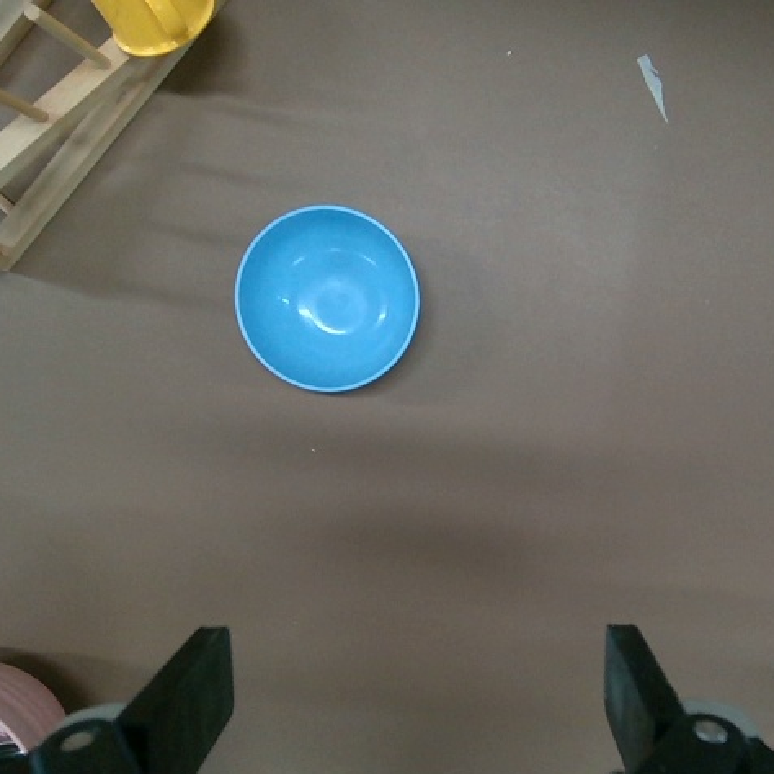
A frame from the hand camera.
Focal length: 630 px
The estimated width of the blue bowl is 135 millimeters.
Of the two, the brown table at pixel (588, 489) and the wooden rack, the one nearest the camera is the wooden rack.
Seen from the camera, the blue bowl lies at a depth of 495 millimeters.
